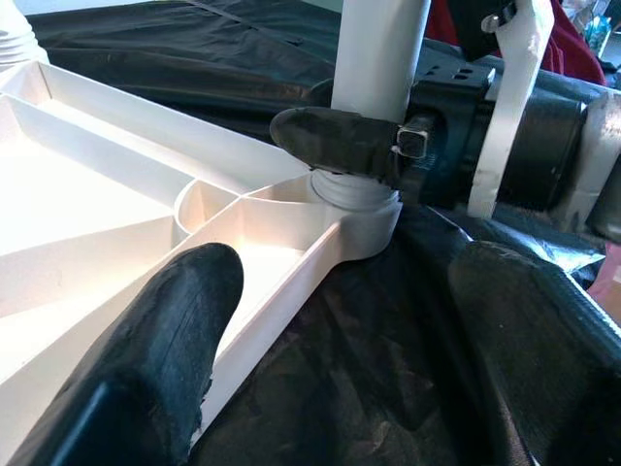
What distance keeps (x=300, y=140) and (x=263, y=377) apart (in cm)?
10.7

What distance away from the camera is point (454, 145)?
15.9 centimetres

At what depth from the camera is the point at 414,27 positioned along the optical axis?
0.159m

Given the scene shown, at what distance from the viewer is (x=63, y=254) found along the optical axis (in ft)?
0.553

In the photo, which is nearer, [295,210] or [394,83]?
[394,83]

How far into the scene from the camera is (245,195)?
7.74 inches

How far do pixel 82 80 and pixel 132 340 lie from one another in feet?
0.981

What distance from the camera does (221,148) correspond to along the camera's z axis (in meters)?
0.255

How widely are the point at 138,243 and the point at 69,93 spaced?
192 mm

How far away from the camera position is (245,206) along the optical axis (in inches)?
7.80

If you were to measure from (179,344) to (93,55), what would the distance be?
0.402 meters

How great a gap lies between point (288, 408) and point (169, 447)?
9.8cm

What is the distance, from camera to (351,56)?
0.173 m

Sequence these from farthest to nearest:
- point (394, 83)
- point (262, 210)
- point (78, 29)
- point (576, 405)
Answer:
point (78, 29) → point (262, 210) → point (394, 83) → point (576, 405)

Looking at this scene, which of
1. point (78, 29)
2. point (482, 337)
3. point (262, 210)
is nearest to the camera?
point (482, 337)

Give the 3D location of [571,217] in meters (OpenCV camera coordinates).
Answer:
(0.097, -0.007, 0.150)

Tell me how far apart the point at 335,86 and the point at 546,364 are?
0.516ft

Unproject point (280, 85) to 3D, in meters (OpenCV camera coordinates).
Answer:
(-0.031, -0.132, 0.346)

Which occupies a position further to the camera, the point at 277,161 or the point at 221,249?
the point at 277,161

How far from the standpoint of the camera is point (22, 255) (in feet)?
0.525

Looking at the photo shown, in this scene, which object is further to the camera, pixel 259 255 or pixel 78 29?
pixel 78 29

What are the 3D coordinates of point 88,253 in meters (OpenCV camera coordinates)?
(-0.101, 0.008, 0.174)

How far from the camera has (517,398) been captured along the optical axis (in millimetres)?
74
